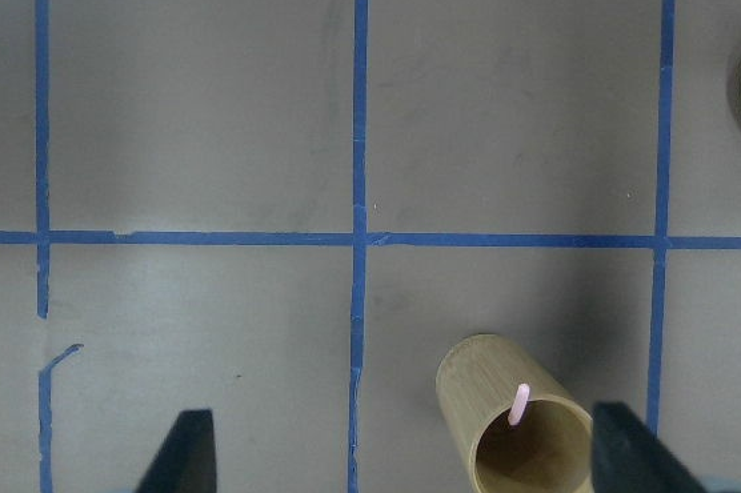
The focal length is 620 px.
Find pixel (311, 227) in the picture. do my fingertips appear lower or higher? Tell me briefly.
In the picture, the fingertips appear lower than pixel (311, 227).

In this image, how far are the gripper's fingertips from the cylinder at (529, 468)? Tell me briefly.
0.319 meters, roughly.

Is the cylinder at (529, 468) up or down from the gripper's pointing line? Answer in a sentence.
It's down in the gripper's frame.

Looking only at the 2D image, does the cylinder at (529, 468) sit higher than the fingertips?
No.

